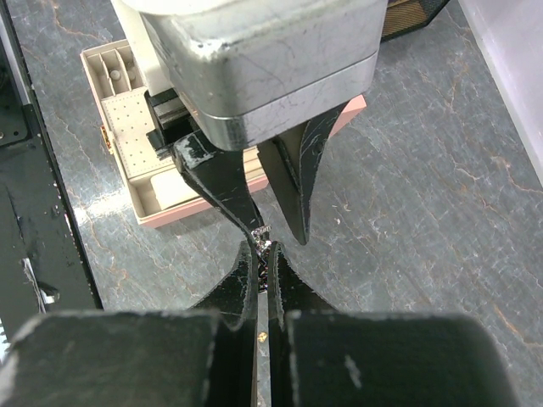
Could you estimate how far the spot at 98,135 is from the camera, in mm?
~474 mm

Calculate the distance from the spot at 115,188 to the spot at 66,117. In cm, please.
~12.7 cm

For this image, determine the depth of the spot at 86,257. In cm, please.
~45.6 cm

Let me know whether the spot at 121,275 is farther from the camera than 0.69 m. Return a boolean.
false

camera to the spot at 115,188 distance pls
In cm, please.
~46.7 cm

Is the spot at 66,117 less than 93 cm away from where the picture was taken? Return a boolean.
true

